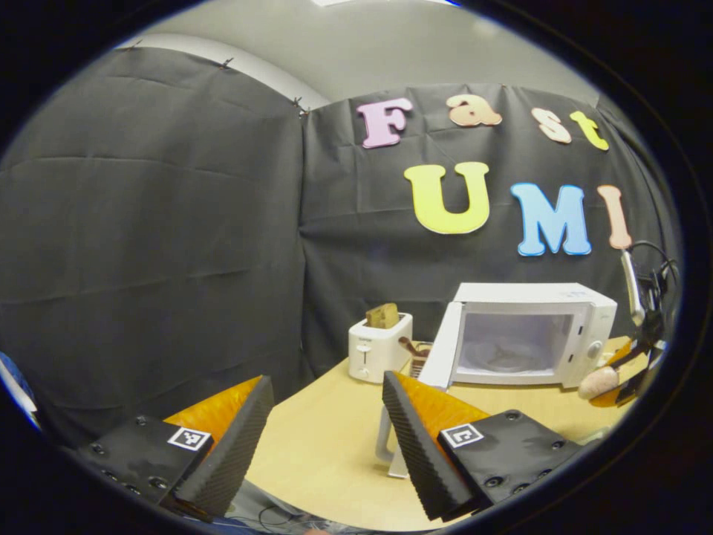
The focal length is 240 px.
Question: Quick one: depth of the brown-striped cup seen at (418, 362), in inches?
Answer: 22.6

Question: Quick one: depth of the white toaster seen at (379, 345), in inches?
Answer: 22.4

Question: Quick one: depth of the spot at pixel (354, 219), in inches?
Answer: 39.8

